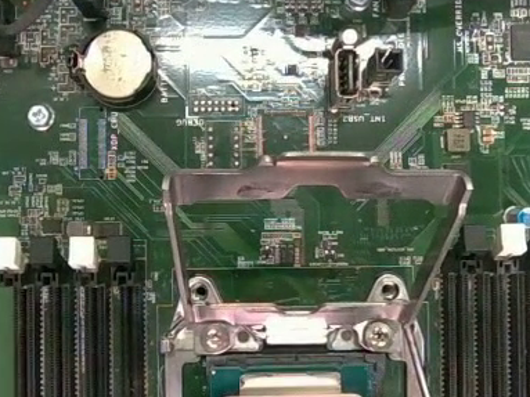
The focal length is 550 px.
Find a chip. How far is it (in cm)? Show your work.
Pixel: (527, 36)
Edges: (528, 24), (528, 61)
Size in the image = 61 − 24 = 37 px
True size ≈ 1.1 cm
Distance from the camera = focal length × true size / size in the image = 550 × 1.1 / 37 = 16.4 cm
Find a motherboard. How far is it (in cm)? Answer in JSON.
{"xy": [303, 140], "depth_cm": 16.3}
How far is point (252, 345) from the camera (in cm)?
15.7
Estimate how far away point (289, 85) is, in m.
0.16
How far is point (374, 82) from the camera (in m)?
0.16
